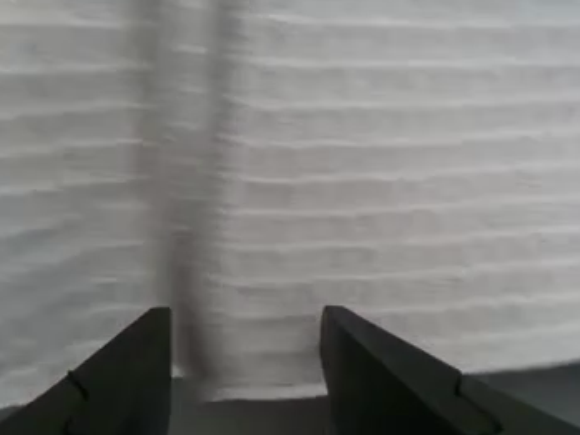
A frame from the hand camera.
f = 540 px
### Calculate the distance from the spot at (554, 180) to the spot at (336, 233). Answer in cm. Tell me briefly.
Around 5.9 cm.

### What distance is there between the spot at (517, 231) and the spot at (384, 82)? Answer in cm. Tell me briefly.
Best guess: 5.7 cm.

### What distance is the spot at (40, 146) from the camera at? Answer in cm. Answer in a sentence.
Its depth is about 10.5 cm.

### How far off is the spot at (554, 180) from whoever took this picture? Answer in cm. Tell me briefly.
15.0 cm, roughly.

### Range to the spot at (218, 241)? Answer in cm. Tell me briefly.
Roughly 12.4 cm.

